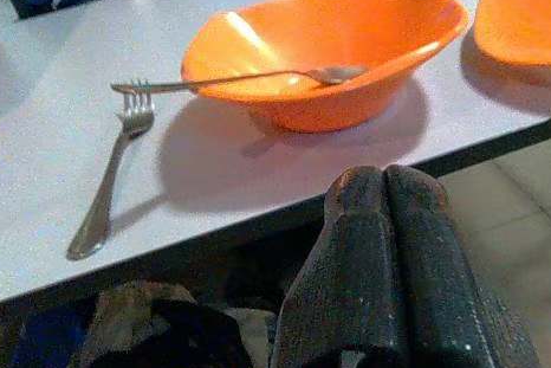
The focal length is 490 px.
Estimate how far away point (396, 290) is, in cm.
6.3
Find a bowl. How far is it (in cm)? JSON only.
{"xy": [328, 49], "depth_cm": 37.2}
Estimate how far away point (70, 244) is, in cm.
25.7
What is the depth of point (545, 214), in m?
1.14
